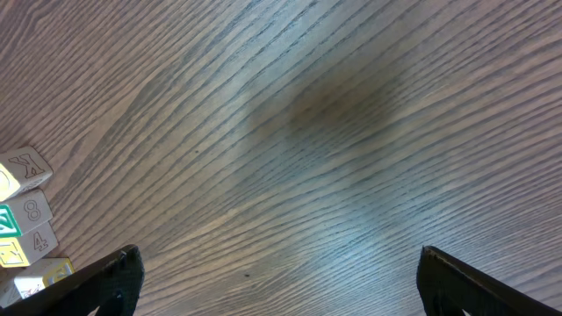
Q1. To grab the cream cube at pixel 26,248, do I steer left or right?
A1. left

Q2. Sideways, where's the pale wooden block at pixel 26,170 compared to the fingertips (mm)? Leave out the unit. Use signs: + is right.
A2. -208

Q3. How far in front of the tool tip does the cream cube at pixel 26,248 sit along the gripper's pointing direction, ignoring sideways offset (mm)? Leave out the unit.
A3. 119

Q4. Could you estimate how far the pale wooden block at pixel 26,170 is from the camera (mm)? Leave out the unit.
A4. 232

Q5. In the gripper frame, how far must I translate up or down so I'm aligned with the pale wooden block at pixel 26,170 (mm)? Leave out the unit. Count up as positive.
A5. -36

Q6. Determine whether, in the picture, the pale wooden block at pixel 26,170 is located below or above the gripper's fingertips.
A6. above

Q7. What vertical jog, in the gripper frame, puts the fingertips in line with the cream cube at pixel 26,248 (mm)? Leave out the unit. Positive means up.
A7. -105

